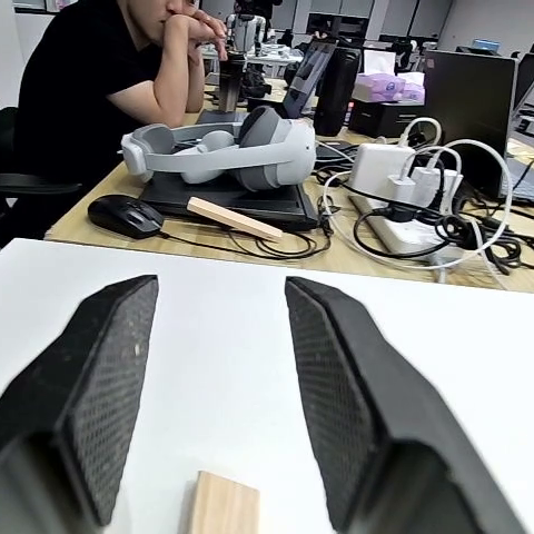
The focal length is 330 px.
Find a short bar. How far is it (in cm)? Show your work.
Location: (225, 507)
Endpoints: (193, 502), (260, 502)
Span in the image = 260 - 193 = 67 px
Physical span: about 3.9 cm
Depth = focal length * physical span / span in the image = 330 * 3.9 / 67 = 19.2 cm
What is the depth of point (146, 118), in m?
0.805
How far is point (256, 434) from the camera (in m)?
0.225
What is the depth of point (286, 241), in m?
0.448
